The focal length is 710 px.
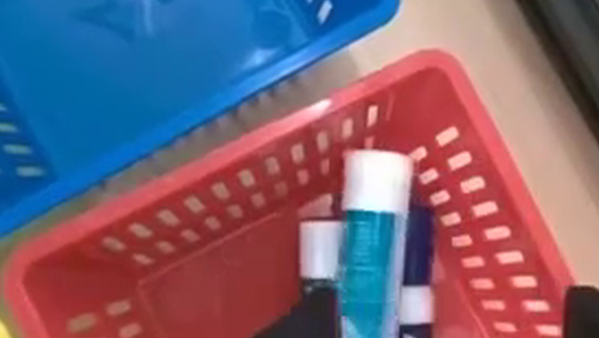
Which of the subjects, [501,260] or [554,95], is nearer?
[501,260]

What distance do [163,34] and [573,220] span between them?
0.140 metres

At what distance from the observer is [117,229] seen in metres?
0.166

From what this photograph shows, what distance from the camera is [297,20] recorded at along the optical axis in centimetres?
22.1

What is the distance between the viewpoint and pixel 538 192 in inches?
8.67

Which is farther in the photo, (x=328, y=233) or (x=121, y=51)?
(x=121, y=51)

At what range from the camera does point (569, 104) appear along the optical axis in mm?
223

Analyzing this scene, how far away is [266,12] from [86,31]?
54mm

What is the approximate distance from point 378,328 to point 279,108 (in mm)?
75

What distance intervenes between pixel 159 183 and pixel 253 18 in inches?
3.12

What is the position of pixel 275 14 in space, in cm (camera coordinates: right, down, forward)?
(-0.7, -4.7, 22.1)

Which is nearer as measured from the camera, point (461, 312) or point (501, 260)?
point (501, 260)

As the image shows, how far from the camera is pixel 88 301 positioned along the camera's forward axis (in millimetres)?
181

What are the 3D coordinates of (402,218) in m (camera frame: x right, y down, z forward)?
(0.028, 0.014, 0.192)

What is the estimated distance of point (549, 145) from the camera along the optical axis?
0.728 ft

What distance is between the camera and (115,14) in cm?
22.2

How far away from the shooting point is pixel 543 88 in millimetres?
224

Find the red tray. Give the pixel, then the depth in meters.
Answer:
(227, 284), 0.211 meters
